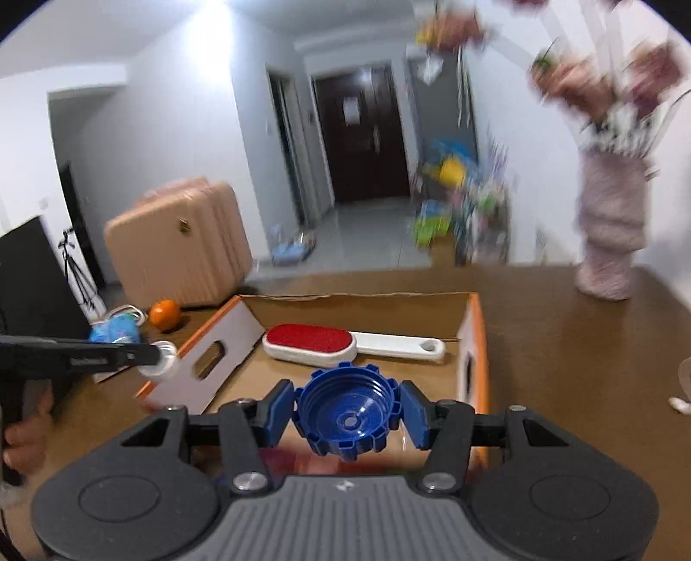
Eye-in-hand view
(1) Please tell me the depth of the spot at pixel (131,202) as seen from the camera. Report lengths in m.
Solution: Approximately 2.862 m.
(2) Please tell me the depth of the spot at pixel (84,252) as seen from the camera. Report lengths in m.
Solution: Approximately 3.064 m.
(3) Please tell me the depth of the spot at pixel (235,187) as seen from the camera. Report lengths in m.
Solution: Approximately 2.636 m.
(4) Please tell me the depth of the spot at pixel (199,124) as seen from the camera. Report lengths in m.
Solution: Approximately 2.345 m.
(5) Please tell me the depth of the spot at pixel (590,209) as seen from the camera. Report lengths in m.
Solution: Approximately 0.363 m.
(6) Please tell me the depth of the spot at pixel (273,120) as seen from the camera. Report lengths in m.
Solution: Approximately 2.927 m.
